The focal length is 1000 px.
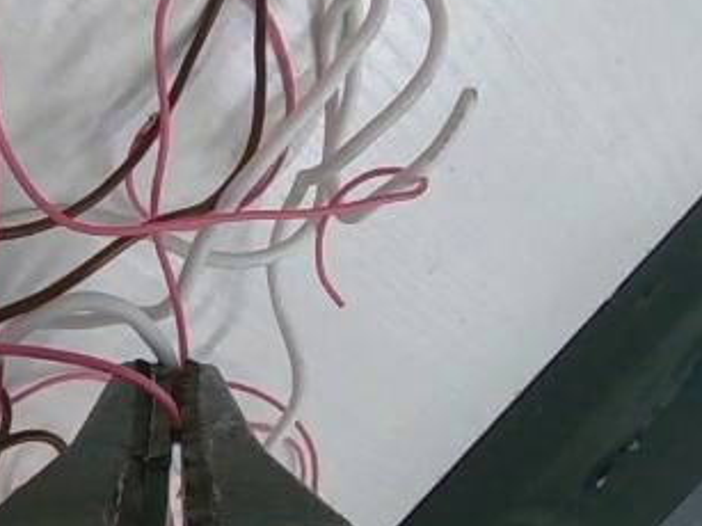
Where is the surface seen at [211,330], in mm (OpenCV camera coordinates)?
(-29, 14, 203)

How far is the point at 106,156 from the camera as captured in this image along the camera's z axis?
16.7 centimetres

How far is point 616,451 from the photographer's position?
33.2 centimetres

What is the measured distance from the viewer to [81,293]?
0.178 metres

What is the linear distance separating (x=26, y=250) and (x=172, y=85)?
38mm

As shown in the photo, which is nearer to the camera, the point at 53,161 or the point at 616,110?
the point at 53,161

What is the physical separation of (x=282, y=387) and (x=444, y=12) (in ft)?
0.290

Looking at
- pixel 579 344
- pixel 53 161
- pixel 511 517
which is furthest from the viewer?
pixel 511 517

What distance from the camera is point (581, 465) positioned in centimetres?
32.5

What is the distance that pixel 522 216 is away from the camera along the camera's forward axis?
240 mm

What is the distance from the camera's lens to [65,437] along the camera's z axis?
0.192 metres

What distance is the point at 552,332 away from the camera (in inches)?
10.77

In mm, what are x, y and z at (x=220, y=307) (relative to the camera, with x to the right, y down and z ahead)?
(-27, 9, 200)

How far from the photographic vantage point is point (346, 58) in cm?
17.7

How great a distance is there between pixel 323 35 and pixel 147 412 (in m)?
0.088

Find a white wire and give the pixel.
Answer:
(85, 307)

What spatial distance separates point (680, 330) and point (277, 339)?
14.8cm

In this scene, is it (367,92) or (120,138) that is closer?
(120,138)
